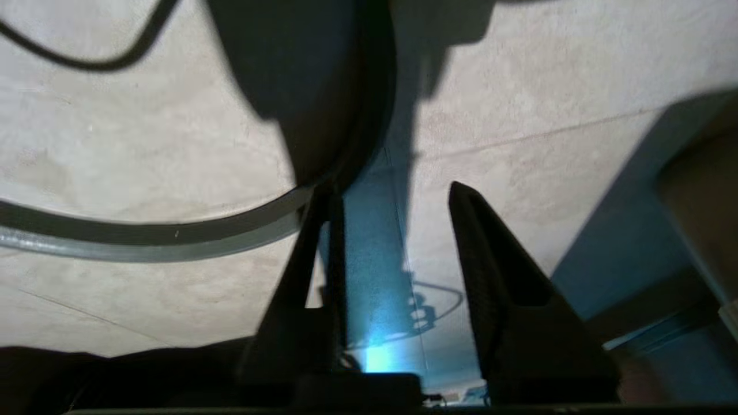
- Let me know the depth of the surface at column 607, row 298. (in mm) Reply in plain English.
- The range from the camera to the surface at column 607, row 298 is 615 mm.
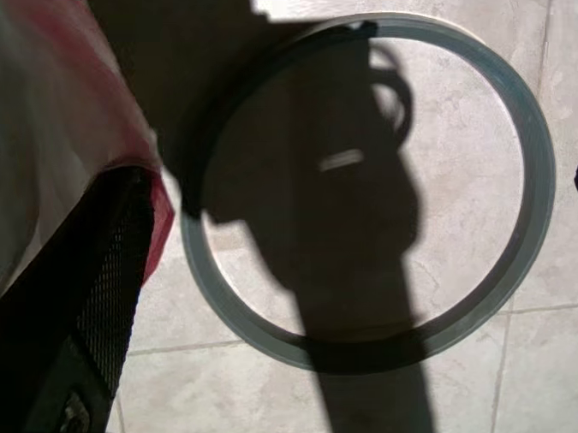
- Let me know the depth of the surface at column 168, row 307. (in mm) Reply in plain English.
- The range from the camera to the surface at column 168, row 307 is 401 mm.
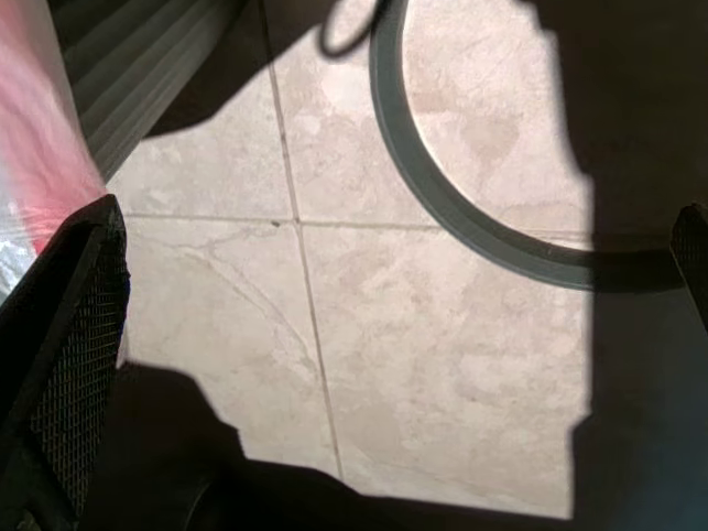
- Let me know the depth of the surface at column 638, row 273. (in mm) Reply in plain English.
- The range from the camera to the surface at column 638, row 273 is 412 mm.
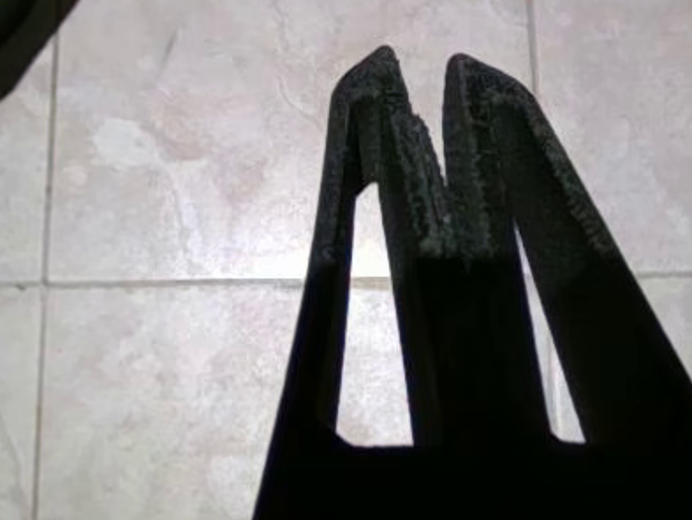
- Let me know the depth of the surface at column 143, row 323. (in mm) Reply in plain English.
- The range from the camera to the surface at column 143, row 323 is 703 mm.
